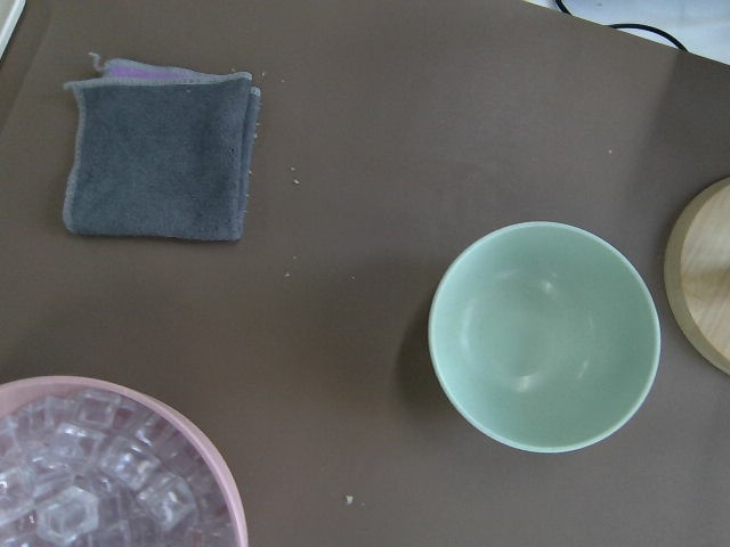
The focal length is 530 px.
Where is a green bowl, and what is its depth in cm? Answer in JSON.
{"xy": [543, 324], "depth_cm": 35.6}
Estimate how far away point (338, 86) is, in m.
0.392
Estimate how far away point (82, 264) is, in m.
0.374
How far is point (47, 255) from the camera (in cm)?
37.5
